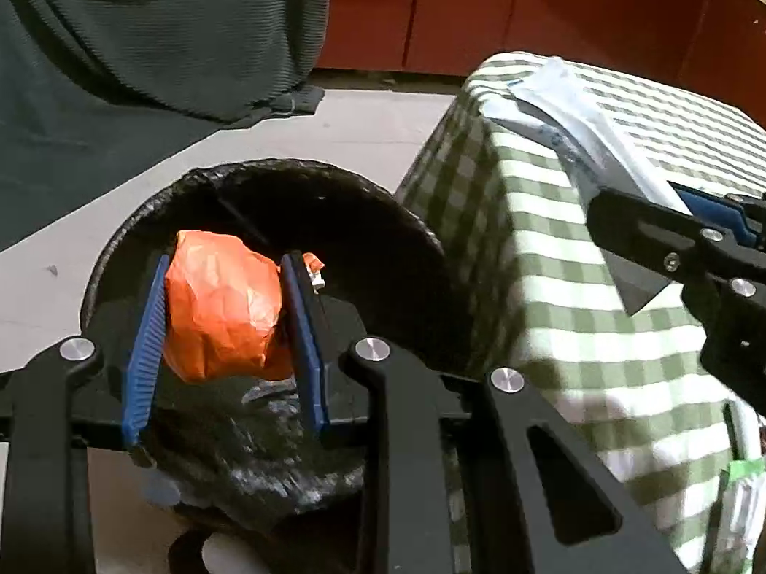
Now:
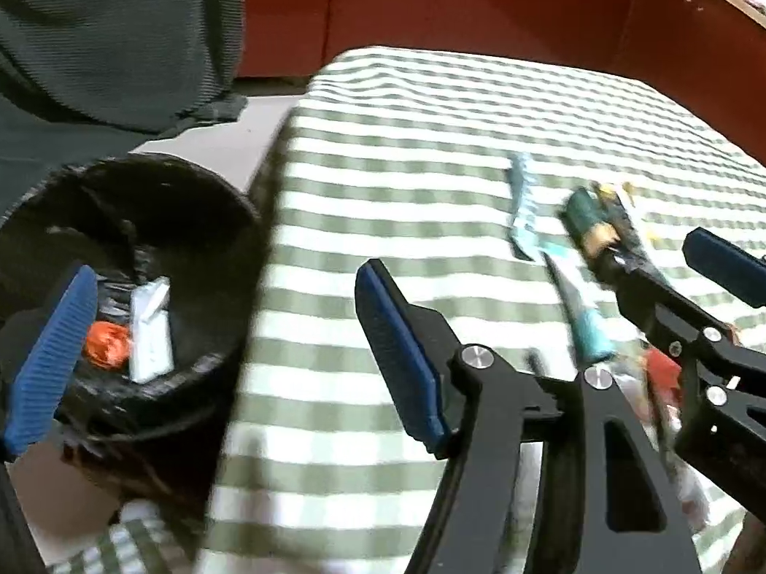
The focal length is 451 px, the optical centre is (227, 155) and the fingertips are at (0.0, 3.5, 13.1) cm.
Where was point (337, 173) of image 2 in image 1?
[545, 173]
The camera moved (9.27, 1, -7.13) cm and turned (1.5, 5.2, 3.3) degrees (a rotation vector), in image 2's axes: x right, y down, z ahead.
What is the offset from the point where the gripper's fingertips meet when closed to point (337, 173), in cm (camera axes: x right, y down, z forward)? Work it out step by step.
Match in image 1: (545, 173)
Lens distortion: too large to triangulate
Depth ≈ 28.2 cm
Right of the camera = (x − centre x) × depth / focal length = (337 − 227) × 28.2 / 451 = 6.9 cm
Down from the camera = (y − centre y) × depth / focal length = (173 − 155) × 28.2 / 451 = 1.1 cm
Offset = (right, down, depth) − fingertips = (6.9, 1.1, 28.2) − (0.0, 3.5, 13.1) = (6.9, -2.4, 15.1) cm
Between the fingers? no
